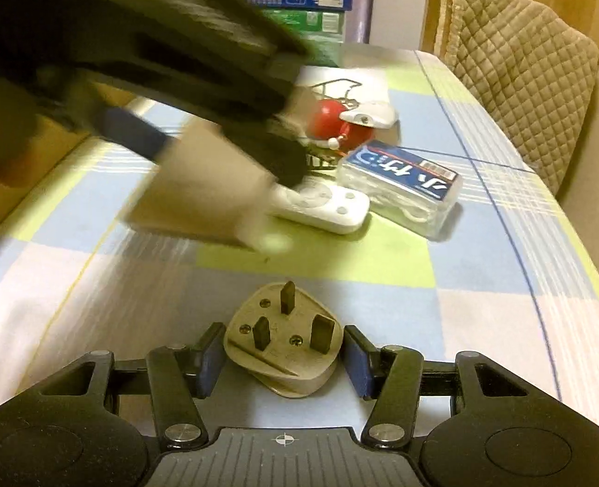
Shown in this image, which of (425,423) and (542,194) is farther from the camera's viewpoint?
(542,194)

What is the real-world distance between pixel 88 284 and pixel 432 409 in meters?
0.209

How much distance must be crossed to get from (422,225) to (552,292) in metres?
0.112

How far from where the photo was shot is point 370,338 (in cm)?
17.6

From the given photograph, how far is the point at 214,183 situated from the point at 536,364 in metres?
0.200

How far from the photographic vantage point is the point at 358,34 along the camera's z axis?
1.299m

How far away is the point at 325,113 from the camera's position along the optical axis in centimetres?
28.8

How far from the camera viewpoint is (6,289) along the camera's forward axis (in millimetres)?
179

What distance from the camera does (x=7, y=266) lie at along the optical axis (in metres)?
0.193

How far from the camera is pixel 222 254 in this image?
215 mm

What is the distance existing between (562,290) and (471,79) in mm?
565

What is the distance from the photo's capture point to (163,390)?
7.1cm

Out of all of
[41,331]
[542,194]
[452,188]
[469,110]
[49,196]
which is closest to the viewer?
[41,331]

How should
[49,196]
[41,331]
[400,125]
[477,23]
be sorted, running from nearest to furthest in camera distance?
[41,331] < [49,196] < [400,125] < [477,23]

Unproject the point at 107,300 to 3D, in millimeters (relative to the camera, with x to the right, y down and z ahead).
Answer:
(-114, 34, 183)

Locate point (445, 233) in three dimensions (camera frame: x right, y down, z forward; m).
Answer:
(0.107, -0.007, 0.239)

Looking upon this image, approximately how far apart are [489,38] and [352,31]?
925 mm

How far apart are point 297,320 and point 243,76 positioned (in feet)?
0.317

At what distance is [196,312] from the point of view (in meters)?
0.183

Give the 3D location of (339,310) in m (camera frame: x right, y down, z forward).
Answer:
(0.022, 0.037, 0.189)

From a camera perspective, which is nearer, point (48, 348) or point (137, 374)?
point (137, 374)

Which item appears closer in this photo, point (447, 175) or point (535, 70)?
point (447, 175)

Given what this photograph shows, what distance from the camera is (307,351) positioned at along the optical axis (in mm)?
128
